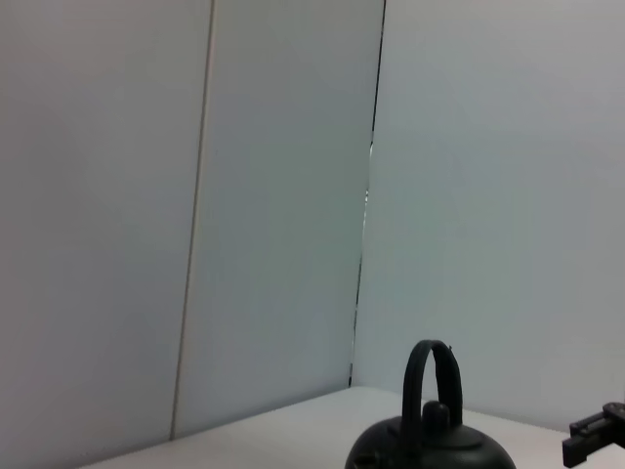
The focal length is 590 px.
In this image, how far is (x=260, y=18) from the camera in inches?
28.27

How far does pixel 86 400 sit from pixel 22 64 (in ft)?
0.981

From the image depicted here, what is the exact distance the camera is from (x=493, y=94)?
89.4 centimetres

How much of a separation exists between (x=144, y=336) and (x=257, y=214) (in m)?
0.214

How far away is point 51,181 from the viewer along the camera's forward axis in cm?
50.7

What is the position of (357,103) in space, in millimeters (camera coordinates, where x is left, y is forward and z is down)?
(-82, 934, -210)

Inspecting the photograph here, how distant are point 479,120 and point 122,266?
584 mm

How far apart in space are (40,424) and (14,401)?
0.118ft

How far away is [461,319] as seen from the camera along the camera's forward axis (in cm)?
90.3

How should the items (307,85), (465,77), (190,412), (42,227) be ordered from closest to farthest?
(42,227), (190,412), (307,85), (465,77)

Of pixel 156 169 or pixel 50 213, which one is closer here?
pixel 50 213

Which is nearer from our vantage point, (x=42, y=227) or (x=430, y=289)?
(x=42, y=227)

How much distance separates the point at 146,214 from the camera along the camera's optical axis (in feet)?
1.951

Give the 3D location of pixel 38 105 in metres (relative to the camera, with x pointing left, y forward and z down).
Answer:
(0.219, 0.493, -0.108)

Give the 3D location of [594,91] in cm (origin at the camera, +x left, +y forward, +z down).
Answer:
(-39.5, 82.4, -20.0)

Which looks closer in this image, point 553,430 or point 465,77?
point 553,430

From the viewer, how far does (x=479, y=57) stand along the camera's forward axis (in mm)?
909

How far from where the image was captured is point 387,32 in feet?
3.257

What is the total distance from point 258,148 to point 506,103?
0.395m

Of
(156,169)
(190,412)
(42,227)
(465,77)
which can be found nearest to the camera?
(42,227)

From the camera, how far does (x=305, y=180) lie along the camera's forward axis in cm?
82.6

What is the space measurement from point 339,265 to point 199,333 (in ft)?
1.023

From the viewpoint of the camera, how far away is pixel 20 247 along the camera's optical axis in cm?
49.1
